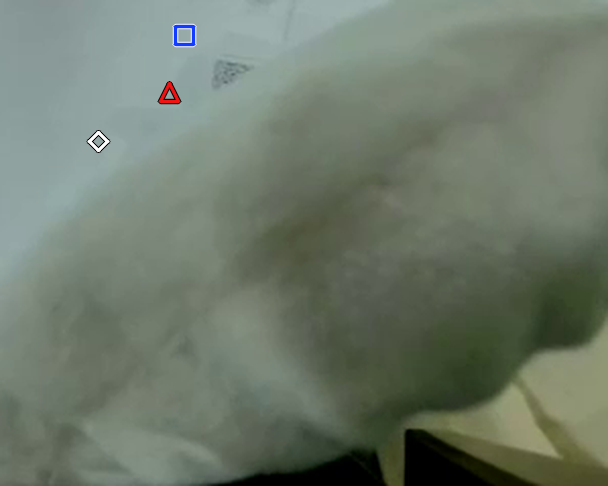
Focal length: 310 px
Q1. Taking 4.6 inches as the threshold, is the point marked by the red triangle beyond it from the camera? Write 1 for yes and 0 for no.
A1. 1

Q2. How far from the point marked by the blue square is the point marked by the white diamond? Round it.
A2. Around 5 inches.

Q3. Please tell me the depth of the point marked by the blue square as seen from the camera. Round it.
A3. Around 10 inches.

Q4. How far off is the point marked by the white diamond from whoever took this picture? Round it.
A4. Around 11 inches.

